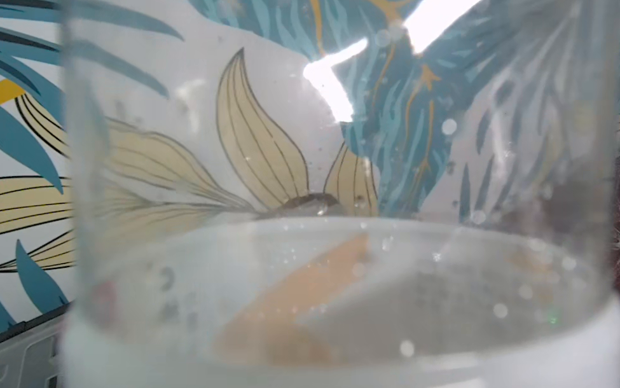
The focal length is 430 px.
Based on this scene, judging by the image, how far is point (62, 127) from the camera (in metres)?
0.433

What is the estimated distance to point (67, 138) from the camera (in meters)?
0.427

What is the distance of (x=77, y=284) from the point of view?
0.418 m

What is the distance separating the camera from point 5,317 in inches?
19.21

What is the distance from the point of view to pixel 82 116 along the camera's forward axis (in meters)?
0.382
